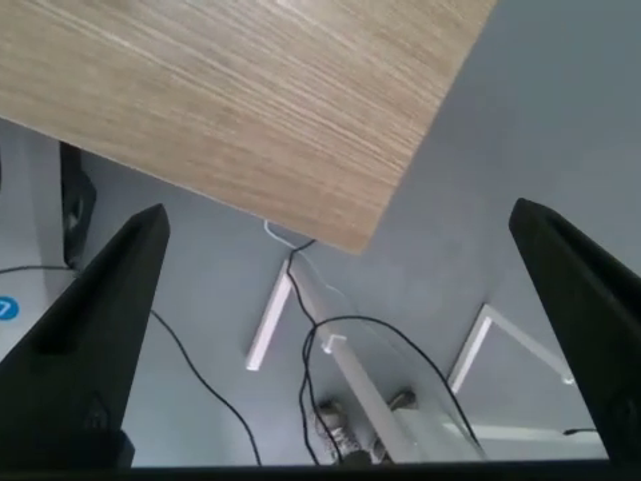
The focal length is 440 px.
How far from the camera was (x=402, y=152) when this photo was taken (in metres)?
0.334

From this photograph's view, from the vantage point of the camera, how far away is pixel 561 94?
1.163m

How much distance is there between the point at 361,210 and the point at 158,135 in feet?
0.501

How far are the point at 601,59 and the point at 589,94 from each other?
9.1 centimetres

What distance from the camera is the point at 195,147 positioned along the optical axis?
277mm

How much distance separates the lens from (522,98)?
3.690 ft

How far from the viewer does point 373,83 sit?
0.305 meters

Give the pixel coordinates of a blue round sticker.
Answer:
(2, 309)

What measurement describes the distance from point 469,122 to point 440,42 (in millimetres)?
846

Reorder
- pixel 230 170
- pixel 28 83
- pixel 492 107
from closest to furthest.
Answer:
pixel 28 83 < pixel 230 170 < pixel 492 107

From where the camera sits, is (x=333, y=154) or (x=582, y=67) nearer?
(x=333, y=154)

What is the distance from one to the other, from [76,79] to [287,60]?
126 mm

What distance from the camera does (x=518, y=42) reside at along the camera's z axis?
1.069 metres

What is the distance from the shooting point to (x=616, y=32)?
3.831 ft

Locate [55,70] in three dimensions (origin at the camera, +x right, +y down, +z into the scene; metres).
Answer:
(-0.149, -0.096, 0.236)

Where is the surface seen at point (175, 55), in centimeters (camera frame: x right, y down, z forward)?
(-8.6, -11.0, 25.3)

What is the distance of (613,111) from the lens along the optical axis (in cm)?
124.3
